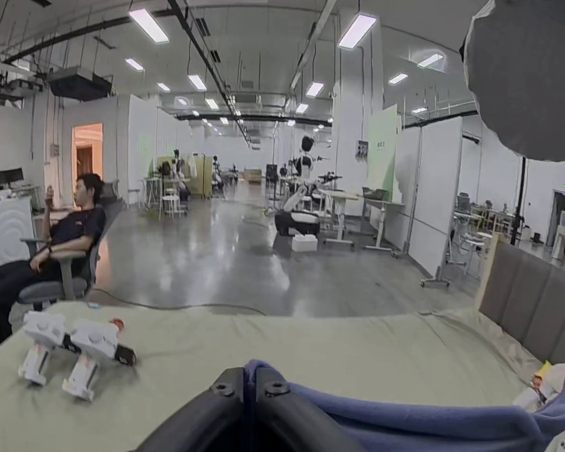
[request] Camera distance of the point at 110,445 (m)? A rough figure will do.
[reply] 0.35 m
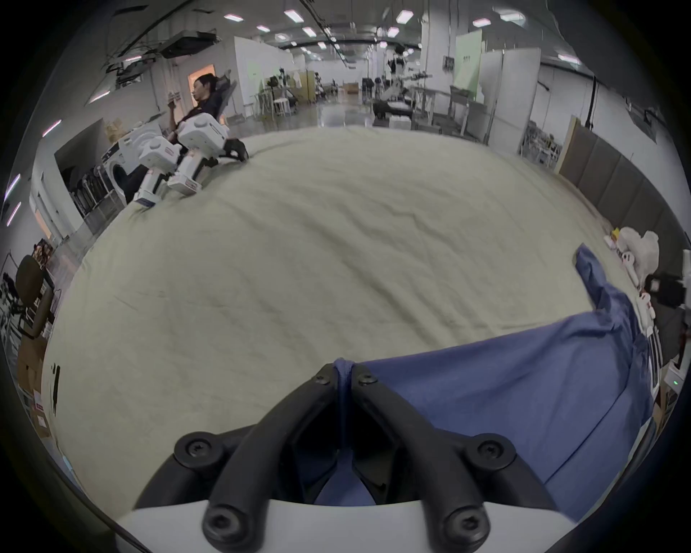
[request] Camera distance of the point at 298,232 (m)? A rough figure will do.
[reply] 0.24 m
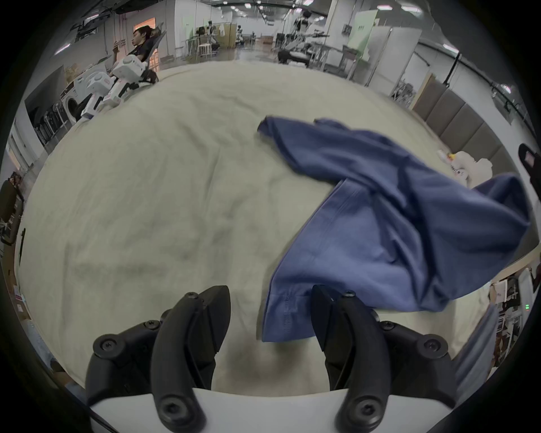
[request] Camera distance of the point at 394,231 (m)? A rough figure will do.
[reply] 0.16 m
